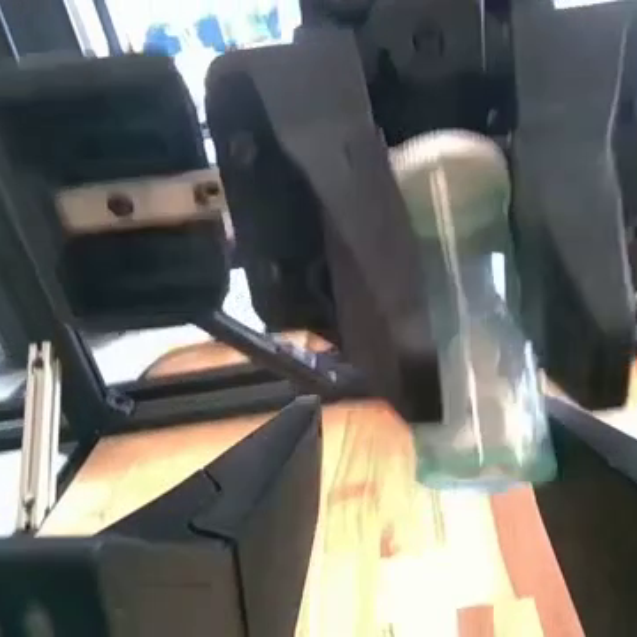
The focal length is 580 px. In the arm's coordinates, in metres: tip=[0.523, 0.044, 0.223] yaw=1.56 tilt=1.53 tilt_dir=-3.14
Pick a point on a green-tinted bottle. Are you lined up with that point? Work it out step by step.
Green-tinted bottle: at (482, 445)
Where the gripper would land if it went straight down: (432, 417)
Error right in the picture ≈ 0.007 m
Error up in the picture ≈ -0.023 m
Picture right, in the arm's axes = (cos(yaw), sin(yaw)) = (cos(1.56), sin(1.56)) = (0.011, 1.000)
Picture up, in the arm's axes = (-sin(yaw), cos(yaw)) = (-1.000, 0.011)
Move = error right × picture right + error up × picture up = 0.007 × (0.011, 1.000) + (-0.023) × (-1.000, 0.011) = (0.023, 0.007) m
Goal = tip + move = (0.523, 0.044) + (0.023, 0.007) = (0.546, 0.051) m
Distance to move = √(0.023² + 0.007²) = 0.024 m
Lined up (within 0.02 m)? 0.024 ≥ 0.02, so no
